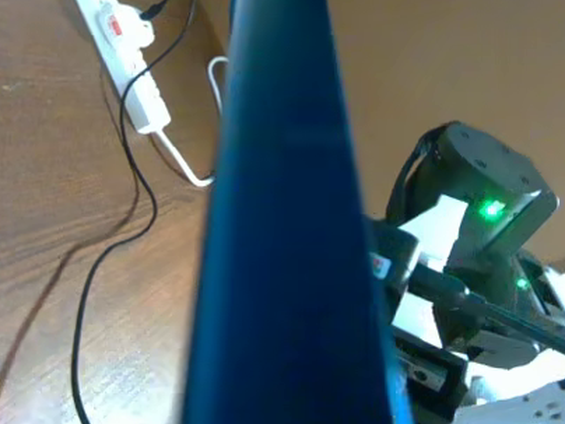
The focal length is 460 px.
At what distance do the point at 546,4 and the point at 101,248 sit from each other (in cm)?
83.6

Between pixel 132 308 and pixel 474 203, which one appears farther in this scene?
pixel 132 308

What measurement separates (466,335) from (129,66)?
19.70 inches

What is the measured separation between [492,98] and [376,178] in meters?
0.261

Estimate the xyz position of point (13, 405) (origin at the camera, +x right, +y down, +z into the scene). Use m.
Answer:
(-0.187, 0.134, 0.317)

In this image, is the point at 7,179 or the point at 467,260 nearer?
the point at 467,260

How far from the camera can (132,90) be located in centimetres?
56.4

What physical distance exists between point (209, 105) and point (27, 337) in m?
0.550

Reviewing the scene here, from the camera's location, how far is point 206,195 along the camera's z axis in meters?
0.685

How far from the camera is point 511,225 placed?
0.228m

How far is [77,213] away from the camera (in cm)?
43.4

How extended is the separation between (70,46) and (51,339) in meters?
0.331

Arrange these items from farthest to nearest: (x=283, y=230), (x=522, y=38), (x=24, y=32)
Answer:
(x=522, y=38), (x=24, y=32), (x=283, y=230)

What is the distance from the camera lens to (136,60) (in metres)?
0.577

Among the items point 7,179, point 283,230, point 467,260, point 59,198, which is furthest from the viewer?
point 59,198

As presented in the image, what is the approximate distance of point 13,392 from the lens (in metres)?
0.320

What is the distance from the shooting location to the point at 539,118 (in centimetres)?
82.3

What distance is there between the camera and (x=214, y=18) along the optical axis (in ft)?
3.211

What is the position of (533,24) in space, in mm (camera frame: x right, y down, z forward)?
(452, -337, 799)

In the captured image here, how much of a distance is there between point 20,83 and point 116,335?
0.833 feet

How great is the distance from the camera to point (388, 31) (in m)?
0.868

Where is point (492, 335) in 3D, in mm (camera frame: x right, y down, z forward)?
(112, 65, 241)

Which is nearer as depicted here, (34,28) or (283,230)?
(283,230)
